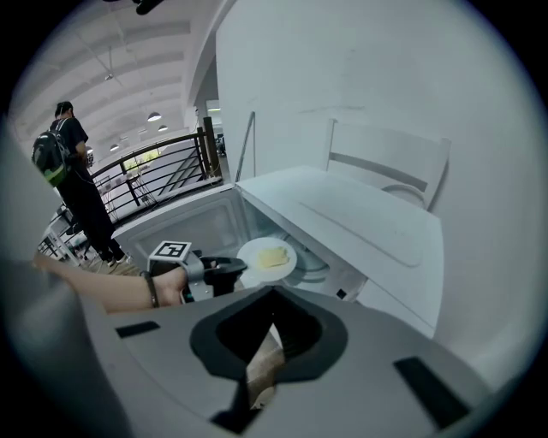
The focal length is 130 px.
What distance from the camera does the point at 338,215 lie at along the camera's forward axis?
19.6 cm

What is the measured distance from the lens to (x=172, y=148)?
1733 millimetres

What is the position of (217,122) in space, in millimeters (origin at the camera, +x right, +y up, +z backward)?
(-2180, 3678, -3955)

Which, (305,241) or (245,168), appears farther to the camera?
(245,168)

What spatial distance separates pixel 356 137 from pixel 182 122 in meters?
6.39

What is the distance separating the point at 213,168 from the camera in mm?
2331

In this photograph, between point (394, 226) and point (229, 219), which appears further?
point (229, 219)

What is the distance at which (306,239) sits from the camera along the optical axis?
0.575 ft

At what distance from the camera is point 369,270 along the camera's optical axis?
11.6 cm

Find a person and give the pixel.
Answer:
(74, 170)

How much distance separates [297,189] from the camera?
0.918 ft

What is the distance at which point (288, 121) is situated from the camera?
1.655 feet

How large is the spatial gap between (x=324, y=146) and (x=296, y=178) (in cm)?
20.6

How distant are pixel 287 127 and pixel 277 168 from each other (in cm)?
22.7

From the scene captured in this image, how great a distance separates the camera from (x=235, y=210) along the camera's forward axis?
0.35 metres

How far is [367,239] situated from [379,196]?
0.17 metres

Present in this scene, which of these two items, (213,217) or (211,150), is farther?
(211,150)

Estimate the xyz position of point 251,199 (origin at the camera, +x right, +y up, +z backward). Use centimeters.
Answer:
(-5.4, 4.7, -28.8)

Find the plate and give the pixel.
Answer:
[267, 257]
